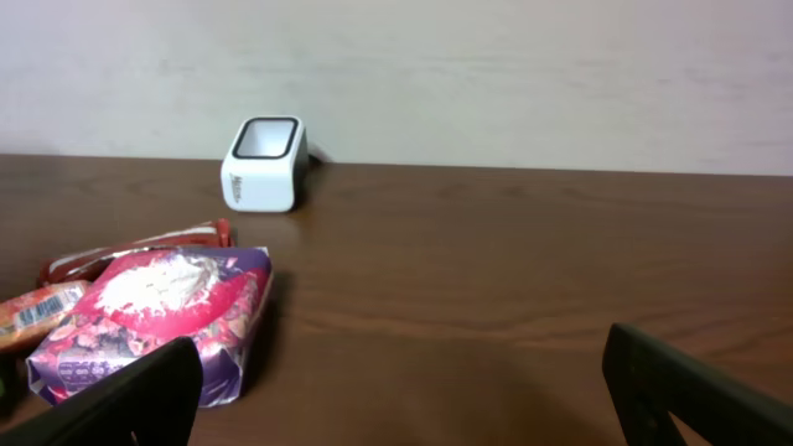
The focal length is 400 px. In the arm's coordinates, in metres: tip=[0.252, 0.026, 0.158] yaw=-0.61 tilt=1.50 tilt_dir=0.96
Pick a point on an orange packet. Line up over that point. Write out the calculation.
Orange packet: at (34, 311)
Going straight down, the gripper lands: below the image
Error right in the image ≈ -0.267 m
Error up in the image ≈ 0.156 m
Image right, in the arm's axes = (cos(yaw), sin(yaw)) = (cos(-0.61), sin(-0.61)) = (0.820, -0.573)
Image up, in the arm's axes = (-sin(yaw), cos(yaw)) = (0.573, 0.820)
Move = error right * image right + error up * image up = -0.267 * (0.820, -0.573) + 0.156 * (0.573, 0.820) = (-0.130, 0.281) m
Goal = tip + move = (0.252, 0.026) + (-0.130, 0.281) = (0.122, 0.307) m
Length of the move = sqrt((-0.130)^2 + 0.281^2) = 0.310 m
Lined up before the move (within 0.02 m)? 0.310 >= 0.02, so no
